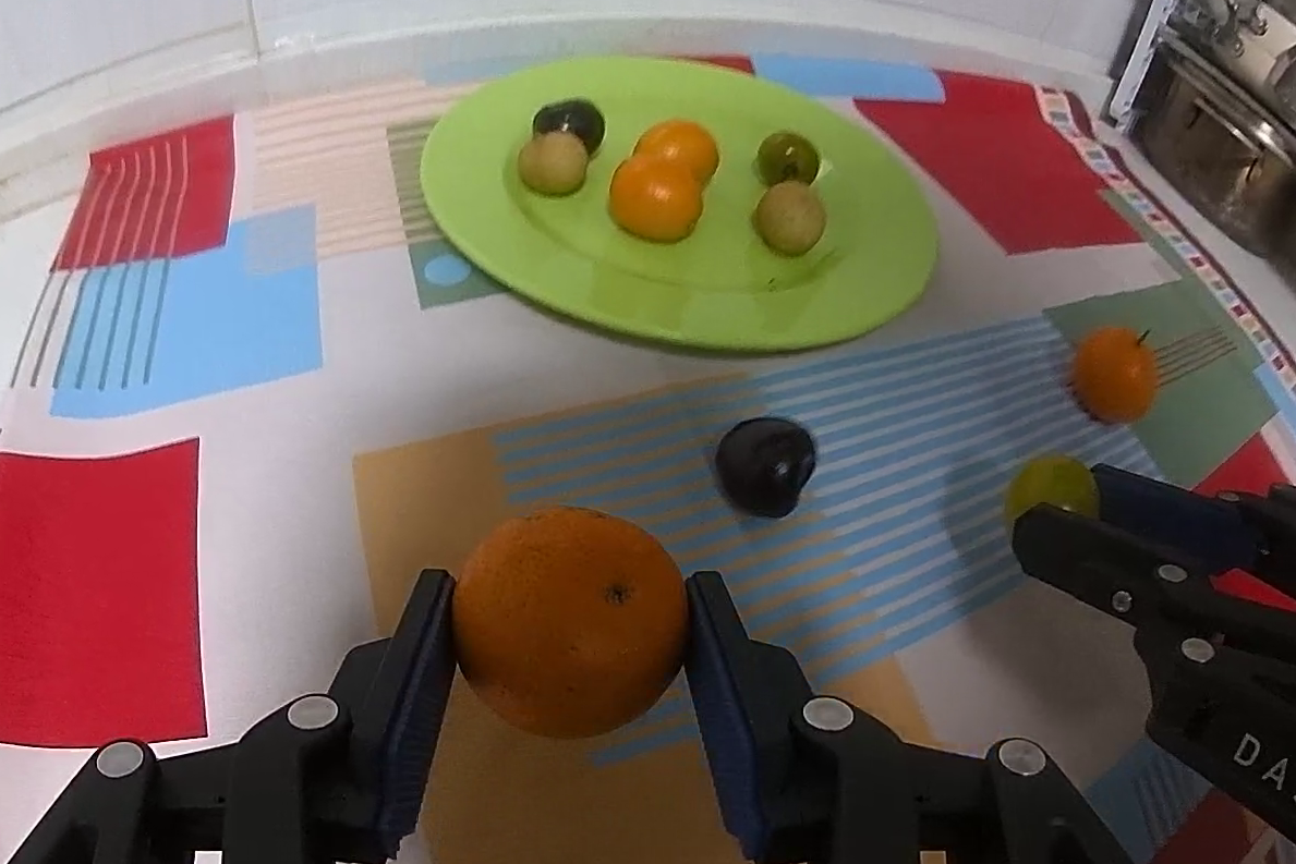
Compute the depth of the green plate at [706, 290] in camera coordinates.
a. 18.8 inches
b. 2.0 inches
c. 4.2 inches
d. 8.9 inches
d
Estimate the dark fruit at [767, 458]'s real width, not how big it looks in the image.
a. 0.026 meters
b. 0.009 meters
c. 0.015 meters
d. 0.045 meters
a
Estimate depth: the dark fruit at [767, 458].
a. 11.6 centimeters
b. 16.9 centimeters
b
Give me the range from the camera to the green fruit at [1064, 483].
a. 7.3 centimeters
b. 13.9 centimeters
b
